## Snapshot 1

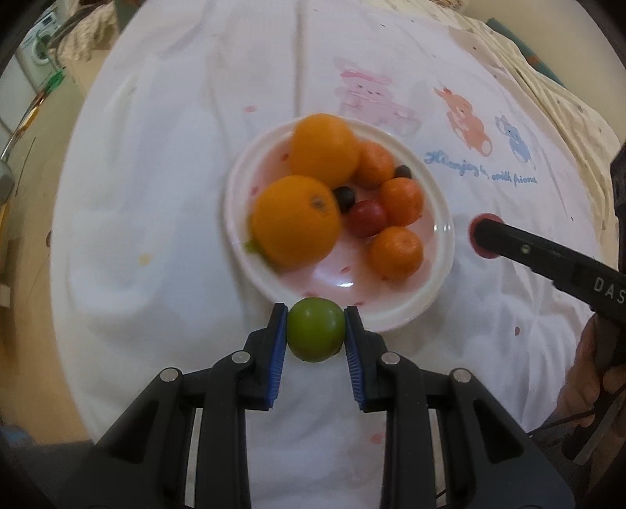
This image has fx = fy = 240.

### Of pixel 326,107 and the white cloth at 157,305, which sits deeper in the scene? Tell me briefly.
Pixel 326,107 is farther.

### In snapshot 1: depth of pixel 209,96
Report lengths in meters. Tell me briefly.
Somewhere near 0.196 meters.

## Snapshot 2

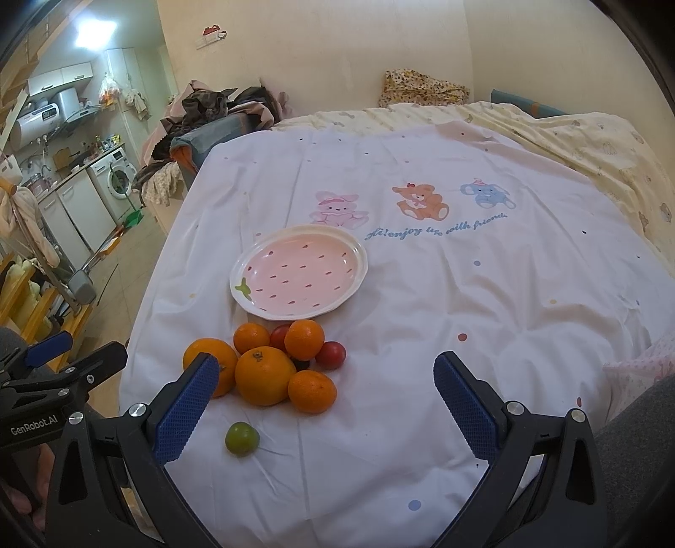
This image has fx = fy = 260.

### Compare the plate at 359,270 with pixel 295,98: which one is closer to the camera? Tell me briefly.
Pretty sure it's the plate at 359,270.

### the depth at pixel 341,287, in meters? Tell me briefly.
Approximately 0.352 meters.

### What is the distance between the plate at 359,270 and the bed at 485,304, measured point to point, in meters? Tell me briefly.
They're about 0.175 meters apart.

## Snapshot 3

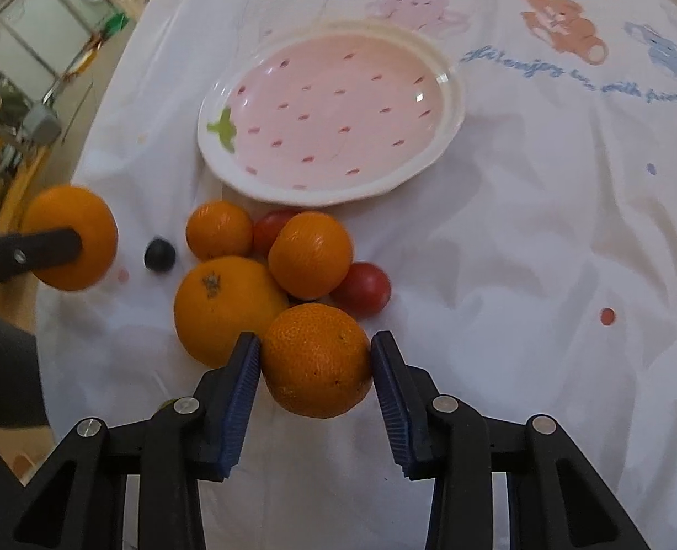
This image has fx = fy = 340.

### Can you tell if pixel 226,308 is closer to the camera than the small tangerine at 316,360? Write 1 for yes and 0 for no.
0

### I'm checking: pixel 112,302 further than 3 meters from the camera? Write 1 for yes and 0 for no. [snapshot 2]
0

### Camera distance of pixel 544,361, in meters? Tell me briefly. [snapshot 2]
0.198 meters or so.

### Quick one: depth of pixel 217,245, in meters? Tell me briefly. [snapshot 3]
Around 0.191 meters.

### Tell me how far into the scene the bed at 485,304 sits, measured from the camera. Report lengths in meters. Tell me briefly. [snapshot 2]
The bed at 485,304 sits about 0.280 meters away.

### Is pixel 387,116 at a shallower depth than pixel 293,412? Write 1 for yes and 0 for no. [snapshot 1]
0

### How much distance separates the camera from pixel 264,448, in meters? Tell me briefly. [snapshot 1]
0.128 meters from the camera.

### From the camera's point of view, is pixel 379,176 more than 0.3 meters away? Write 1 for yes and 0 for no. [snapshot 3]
0

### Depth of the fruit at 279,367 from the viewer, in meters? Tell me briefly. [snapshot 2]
I'd estimate 0.235 meters.

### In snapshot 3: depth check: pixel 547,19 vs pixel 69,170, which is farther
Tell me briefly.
Pixel 69,170 lies farther out.

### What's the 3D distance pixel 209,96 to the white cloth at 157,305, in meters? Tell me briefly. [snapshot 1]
Approximately 0.207 meters.

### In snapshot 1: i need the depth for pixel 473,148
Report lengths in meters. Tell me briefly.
Approximately 0.269 meters.

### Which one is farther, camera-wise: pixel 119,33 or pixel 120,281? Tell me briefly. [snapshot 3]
I'd go with pixel 119,33.

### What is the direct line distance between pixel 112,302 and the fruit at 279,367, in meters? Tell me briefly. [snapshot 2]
They're about 1.631 meters apart.

